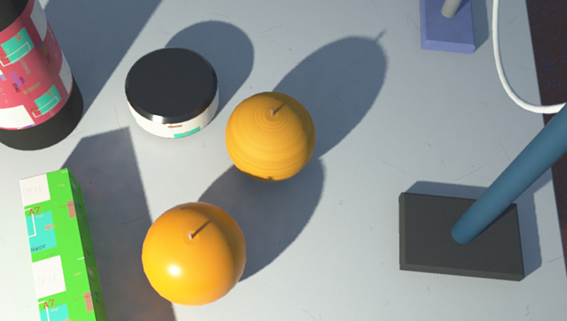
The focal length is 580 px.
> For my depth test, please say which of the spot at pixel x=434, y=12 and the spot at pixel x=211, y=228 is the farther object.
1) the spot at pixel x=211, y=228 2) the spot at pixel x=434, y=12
2)
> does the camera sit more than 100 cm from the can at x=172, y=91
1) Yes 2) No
2)
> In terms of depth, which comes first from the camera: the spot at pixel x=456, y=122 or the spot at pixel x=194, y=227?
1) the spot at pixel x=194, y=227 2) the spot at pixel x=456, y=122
1)
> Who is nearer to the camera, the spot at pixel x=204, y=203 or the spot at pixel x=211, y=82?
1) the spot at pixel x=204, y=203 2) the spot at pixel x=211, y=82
1)
